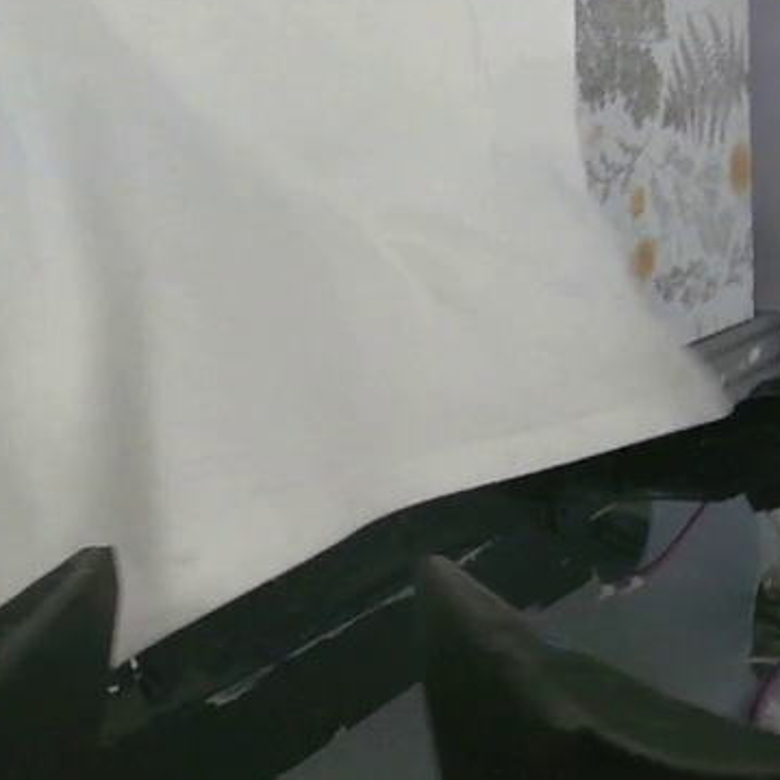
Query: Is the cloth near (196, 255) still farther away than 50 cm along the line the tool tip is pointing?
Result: No
